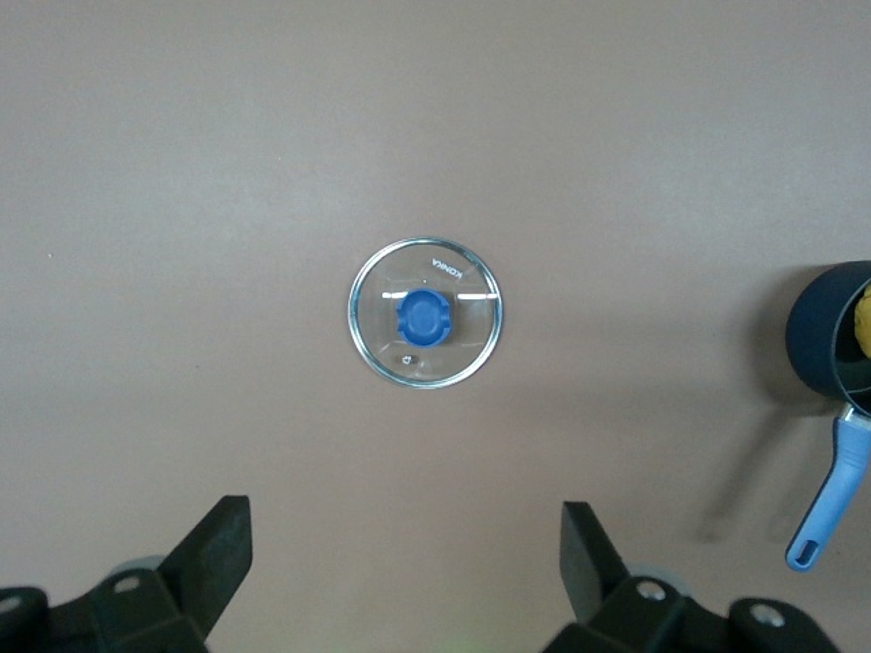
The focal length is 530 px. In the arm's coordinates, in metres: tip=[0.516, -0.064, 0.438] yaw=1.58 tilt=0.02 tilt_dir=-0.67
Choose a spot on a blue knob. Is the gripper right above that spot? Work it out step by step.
Blue knob: pixel (422, 312)
Spot straight below the gripper: (437, 345)
Error right in the image ≈ -0.013 m
Error up in the image ≈ 0.042 m
Image right, in the arm's axes = (cos(yaw), sin(yaw)) = (cos(1.58), sin(1.58)) = (-0.009, 1.000)
Image up, in the arm's axes = (-sin(yaw), cos(yaw)) = (-1.000, -0.009)
Move = error right * image right + error up * image up = -0.013 * (-0.009, 1.000) + 0.042 * (-1.000, -0.009) = (-0.042, -0.013) m
New position = tip + move = (0.516, -0.064) + (-0.042, -0.013) = (0.474, -0.077) m
Distance to move = sqrt((-0.042)^2 + (-0.013)^2) = 0.044 m
Lined up (within 0.02 m)? 0.044 >= 0.02, so no
